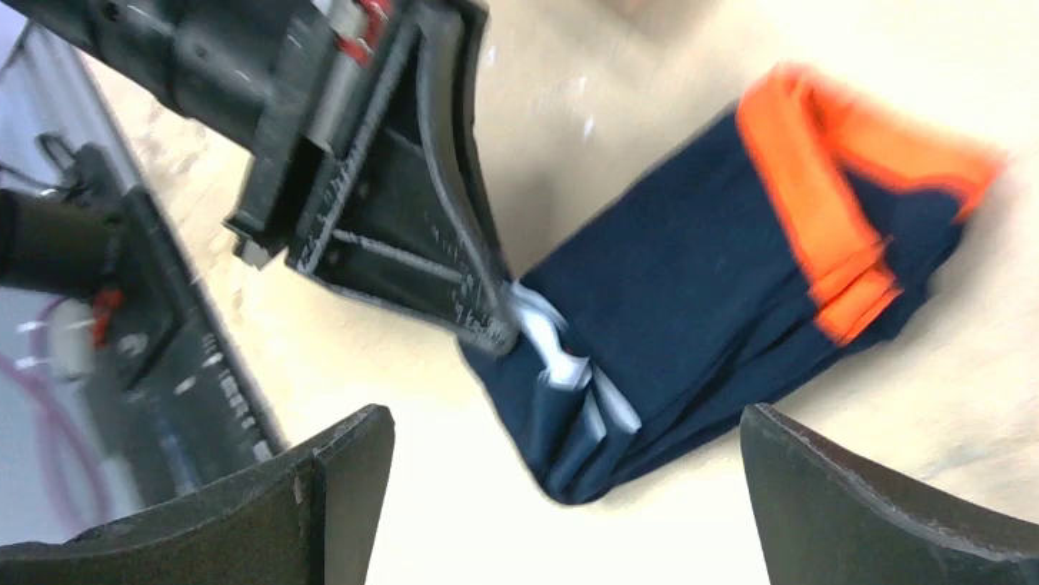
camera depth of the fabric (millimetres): 203
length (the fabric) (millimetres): 174
